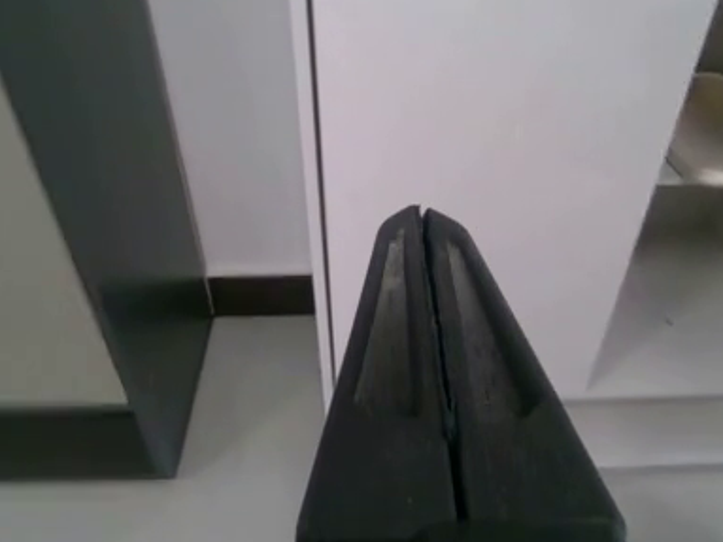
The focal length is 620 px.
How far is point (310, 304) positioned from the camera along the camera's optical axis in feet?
2.82

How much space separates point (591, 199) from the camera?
1.481 feet

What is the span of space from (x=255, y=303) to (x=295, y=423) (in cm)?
18.9

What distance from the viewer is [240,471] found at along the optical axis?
0.70 m

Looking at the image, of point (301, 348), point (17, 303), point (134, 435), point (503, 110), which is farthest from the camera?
point (301, 348)

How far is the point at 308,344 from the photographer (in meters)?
0.83

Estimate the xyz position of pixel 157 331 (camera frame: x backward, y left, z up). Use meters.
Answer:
(-0.645, 0.208, -0.061)

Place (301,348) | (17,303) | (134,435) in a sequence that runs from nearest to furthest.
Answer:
(17,303), (134,435), (301,348)

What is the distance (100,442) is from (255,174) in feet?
1.09

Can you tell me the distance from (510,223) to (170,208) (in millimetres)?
387

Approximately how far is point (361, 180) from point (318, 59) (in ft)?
0.30

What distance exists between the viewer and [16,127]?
40.7 centimetres

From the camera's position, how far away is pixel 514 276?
0.50m

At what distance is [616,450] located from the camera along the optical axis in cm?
69.6

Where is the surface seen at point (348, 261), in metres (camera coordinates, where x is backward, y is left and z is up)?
(-0.486, 0.011, 0.008)

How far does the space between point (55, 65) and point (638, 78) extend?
15.37 inches

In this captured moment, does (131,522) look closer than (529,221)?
No

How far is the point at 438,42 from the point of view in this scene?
376 millimetres

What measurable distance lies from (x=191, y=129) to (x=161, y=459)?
356mm

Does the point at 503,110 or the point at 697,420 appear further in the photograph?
the point at 697,420

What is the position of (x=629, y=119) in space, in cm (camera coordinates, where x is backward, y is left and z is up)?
(-41.0, -17.6, 10.0)

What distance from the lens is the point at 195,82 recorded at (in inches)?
26.26
